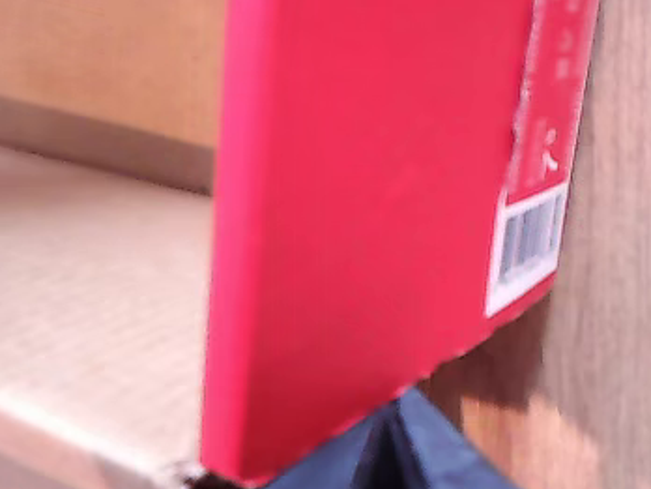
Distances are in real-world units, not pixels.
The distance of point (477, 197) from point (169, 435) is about 2.3 inches.
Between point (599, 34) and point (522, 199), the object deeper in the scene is point (599, 34).
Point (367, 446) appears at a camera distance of 4.2 inches.
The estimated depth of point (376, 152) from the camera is 4.0 inches.
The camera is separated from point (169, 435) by 4.7 inches.
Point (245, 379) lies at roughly 3.6 inches from the camera.
